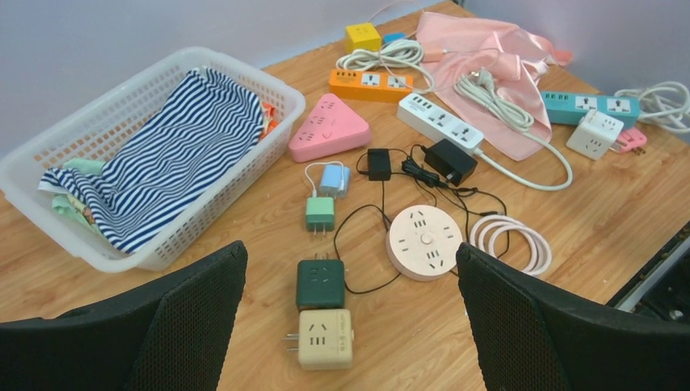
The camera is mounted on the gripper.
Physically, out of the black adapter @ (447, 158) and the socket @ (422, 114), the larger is the socket.
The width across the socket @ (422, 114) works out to six centimetres.
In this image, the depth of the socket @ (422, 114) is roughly sixty-two centimetres.
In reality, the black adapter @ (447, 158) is five centimetres wide.
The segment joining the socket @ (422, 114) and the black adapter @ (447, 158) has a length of eleven centimetres.
